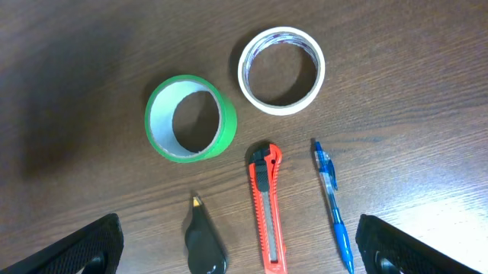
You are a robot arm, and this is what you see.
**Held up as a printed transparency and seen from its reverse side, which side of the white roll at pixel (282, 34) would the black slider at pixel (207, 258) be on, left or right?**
right

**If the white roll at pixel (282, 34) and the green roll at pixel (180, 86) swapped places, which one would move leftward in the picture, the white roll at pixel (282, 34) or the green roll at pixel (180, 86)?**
the white roll

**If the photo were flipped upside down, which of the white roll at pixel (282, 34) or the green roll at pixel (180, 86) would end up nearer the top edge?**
the green roll

